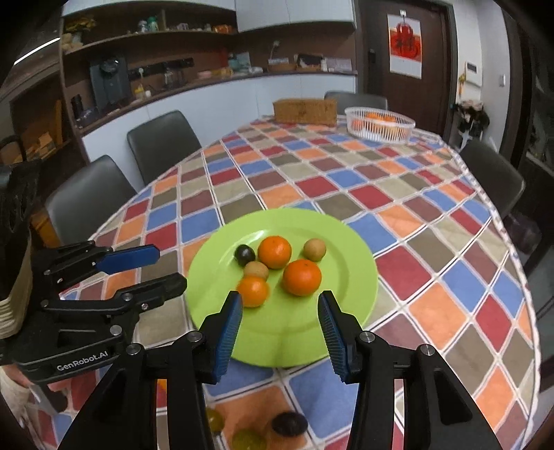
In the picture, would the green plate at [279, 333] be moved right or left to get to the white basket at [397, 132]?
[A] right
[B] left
[A]
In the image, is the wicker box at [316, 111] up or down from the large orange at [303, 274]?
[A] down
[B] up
[B]
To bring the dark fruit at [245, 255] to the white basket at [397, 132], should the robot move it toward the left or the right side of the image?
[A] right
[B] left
[A]
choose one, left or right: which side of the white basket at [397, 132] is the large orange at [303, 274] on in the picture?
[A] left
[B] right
[A]
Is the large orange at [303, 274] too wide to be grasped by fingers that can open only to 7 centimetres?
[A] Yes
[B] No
[B]
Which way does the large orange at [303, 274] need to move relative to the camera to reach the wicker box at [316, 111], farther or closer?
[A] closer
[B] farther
[B]
